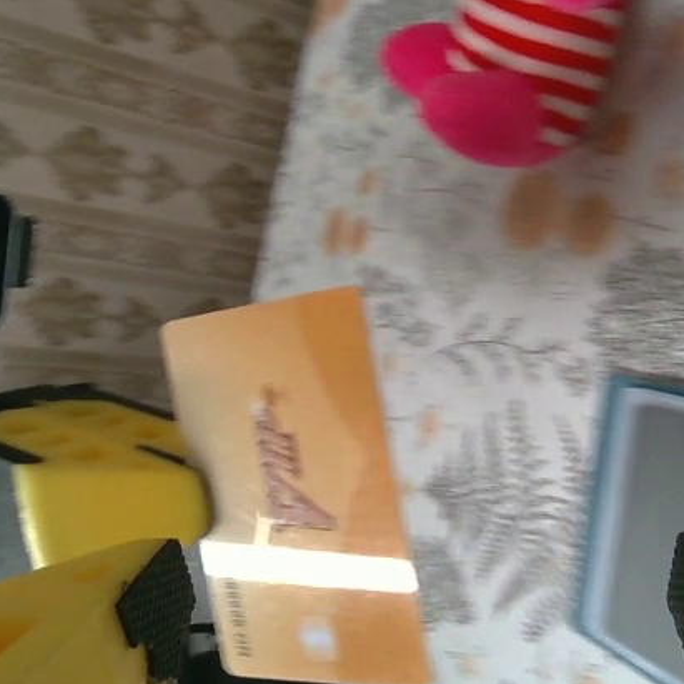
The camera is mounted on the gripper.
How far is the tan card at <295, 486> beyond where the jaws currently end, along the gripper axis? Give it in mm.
The tan card at <295, 486>: 43 mm.

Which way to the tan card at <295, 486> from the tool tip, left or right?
Left!

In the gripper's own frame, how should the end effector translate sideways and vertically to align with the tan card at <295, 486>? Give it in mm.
The gripper should go 29 mm left and 21 mm down.

